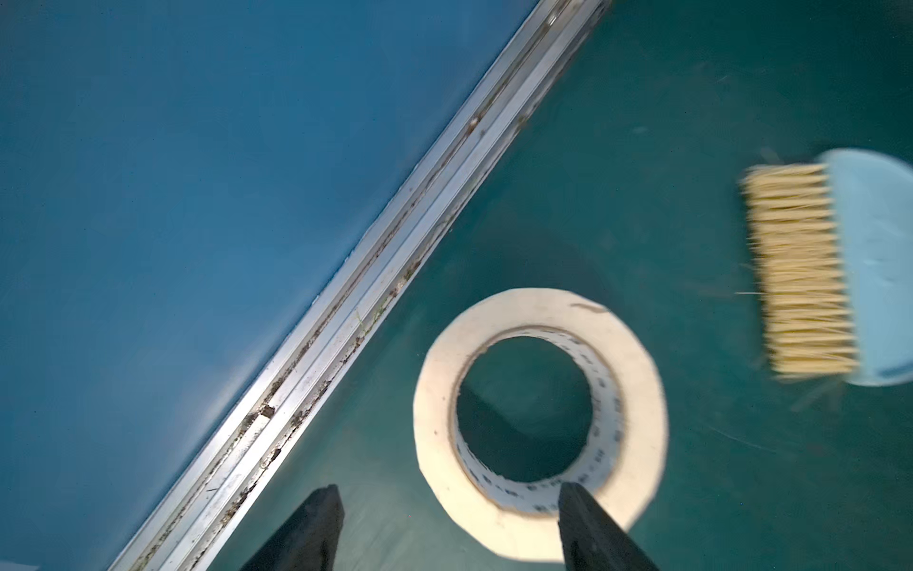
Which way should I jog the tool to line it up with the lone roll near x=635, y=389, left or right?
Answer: Right for the lone roll near x=635, y=389.
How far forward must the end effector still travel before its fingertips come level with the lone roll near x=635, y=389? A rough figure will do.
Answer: 5 cm more.
